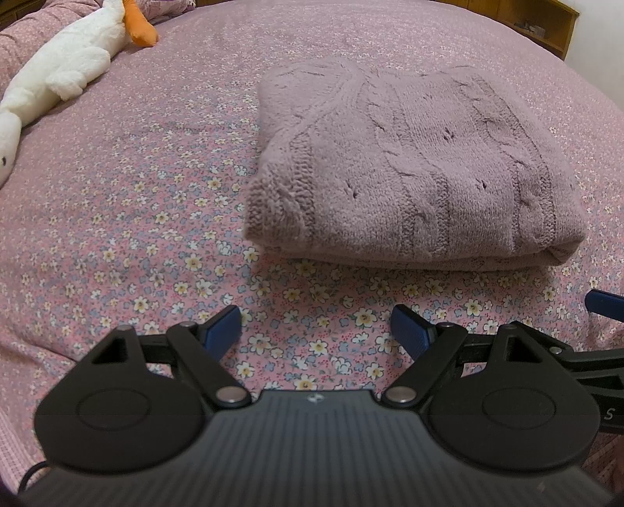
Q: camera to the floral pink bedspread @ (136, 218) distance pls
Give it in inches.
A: about 7.1 in
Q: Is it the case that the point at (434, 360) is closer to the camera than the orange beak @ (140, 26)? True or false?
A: true
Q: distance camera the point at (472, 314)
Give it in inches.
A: about 5.7 in
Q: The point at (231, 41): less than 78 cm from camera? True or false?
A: true
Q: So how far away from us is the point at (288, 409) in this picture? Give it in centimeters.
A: about 5.7 cm
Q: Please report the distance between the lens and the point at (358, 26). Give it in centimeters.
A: about 50.5 cm
